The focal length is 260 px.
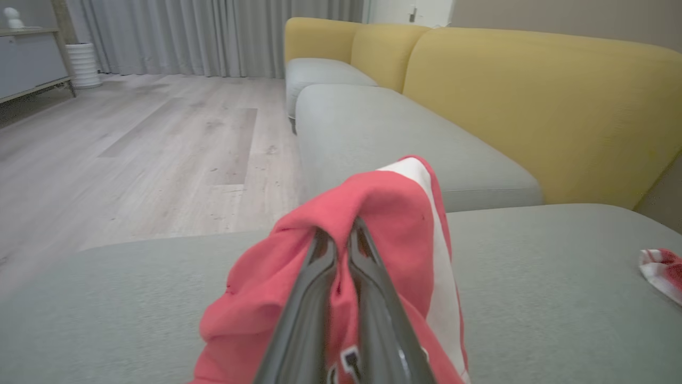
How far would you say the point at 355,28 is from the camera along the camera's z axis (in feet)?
7.700

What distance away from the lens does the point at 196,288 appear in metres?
0.276

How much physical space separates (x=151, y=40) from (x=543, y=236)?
12.456ft

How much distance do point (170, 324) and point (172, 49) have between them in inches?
141.85

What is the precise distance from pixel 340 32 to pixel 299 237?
2730 millimetres

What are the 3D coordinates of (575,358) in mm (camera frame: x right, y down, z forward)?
(220, 145, 232)

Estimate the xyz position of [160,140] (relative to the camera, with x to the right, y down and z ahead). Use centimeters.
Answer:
(-101.8, -36.0, 144.3)

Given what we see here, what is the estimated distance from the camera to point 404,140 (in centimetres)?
72.2

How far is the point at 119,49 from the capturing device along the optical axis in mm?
2683

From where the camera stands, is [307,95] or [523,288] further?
[307,95]

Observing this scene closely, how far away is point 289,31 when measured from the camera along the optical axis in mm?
2336

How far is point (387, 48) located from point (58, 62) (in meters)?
2.406

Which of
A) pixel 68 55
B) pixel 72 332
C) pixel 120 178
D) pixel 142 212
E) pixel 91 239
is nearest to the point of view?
pixel 72 332

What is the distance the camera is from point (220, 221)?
0.930 metres

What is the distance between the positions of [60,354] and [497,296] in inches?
16.76

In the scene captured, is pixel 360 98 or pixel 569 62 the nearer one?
pixel 569 62

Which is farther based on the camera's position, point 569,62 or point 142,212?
point 142,212

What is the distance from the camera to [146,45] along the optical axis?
8.965ft

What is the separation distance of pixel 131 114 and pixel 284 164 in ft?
4.260

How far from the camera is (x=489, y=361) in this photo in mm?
226

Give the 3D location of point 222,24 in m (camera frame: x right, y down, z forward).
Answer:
(-1.304, -1.984, 2.803)

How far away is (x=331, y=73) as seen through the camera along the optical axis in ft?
5.496

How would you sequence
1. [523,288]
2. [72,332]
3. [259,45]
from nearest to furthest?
[72,332], [523,288], [259,45]
